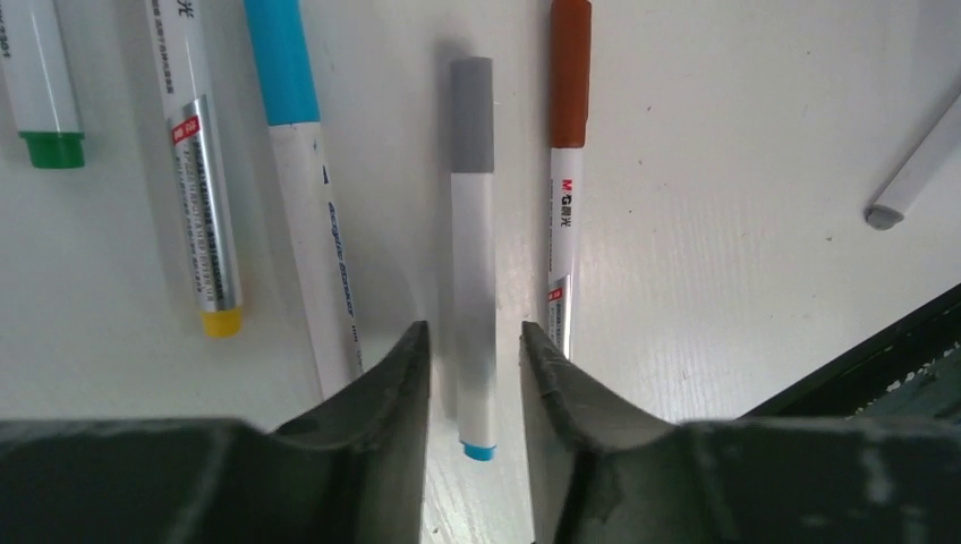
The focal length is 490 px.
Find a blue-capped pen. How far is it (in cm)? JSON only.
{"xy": [305, 217], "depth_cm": 12.7}
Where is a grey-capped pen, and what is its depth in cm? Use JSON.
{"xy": [473, 227], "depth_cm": 15.0}
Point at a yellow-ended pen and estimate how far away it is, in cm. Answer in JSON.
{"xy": [201, 170], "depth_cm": 11.4}
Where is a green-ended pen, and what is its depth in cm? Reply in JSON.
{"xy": [44, 79], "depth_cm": 10.0}
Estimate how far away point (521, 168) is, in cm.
15.3
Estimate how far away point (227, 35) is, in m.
0.114
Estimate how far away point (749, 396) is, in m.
0.229
